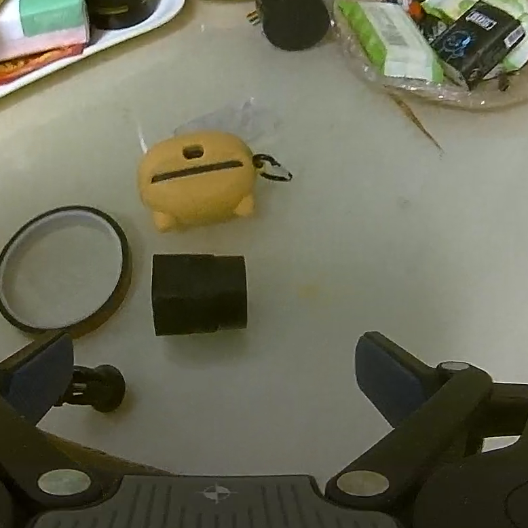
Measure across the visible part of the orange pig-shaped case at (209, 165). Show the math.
Real span ≈ 5.7 cm
Endpoints: (202, 128), (221, 222)
Apparent span = √((221 − 202)² + (222 − 128)²) = 96 px
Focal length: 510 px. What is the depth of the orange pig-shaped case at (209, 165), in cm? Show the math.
Depth = focal length × real span / apparent span = 510 × 5.7 / 96 = 30.3 cm
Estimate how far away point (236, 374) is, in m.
0.254
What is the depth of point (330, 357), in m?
0.256
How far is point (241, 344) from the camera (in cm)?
26.5
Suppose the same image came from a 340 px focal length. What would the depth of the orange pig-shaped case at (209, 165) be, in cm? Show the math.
Depth = focal length × real span / apparent span = 340 × 5.7 / 96 = 20.2 cm
